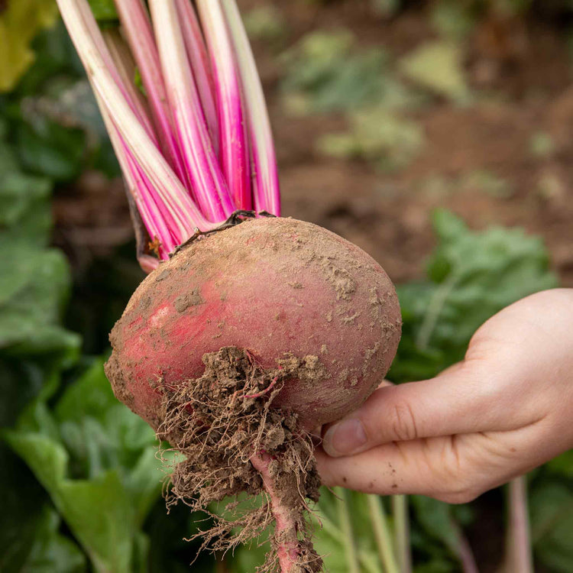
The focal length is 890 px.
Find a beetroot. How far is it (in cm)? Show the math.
Position in the image: (263, 318)
Edge pixels: (114, 328), (398, 309)
Span in pixels = sqrt((398 - 114)**2 + (328 - 309)**2) = 285 px
Real span ~ 10.3 cm
Depth = focal length * real span / span in pixels = 890 * 10.3 / 285 = 32.2 cm
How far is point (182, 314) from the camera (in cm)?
31.9
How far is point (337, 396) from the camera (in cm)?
32.4
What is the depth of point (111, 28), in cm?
39.1
